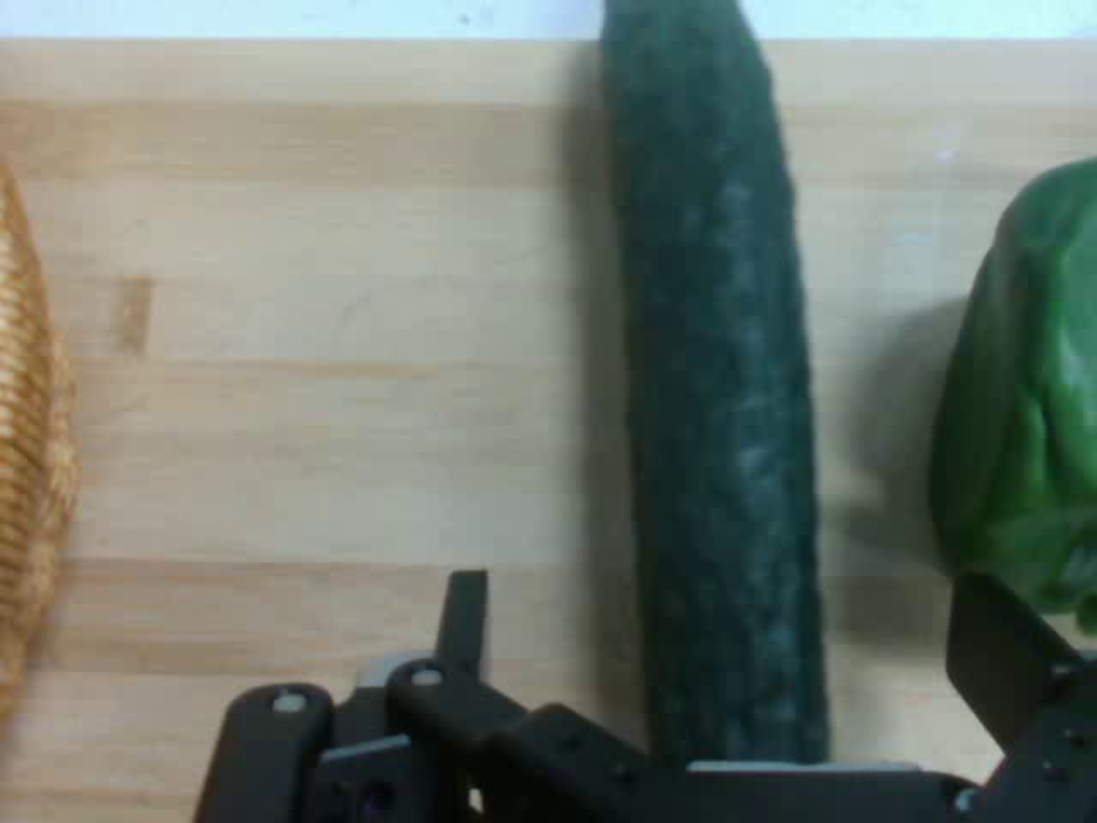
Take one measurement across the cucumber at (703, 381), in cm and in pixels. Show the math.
Real size ~ 3.5 cm
Endpoints: (629, 387), (809, 374)
Size in pixels = sqrt((809 - 629)**2 + (387 - 374)**2) = 180 px
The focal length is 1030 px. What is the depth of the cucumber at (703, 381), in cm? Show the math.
Distance from the camera = focal length * real size / size in pixels = 1030 * 3.5 / 180 = 20.0 cm
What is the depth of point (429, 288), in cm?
24.8
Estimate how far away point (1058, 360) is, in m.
0.17
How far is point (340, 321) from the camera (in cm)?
24.6
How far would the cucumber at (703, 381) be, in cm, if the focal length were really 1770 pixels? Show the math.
Distance from the camera = focal length * real size / size in pixels = 1770 * 3.5 / 180 = 34.4 cm
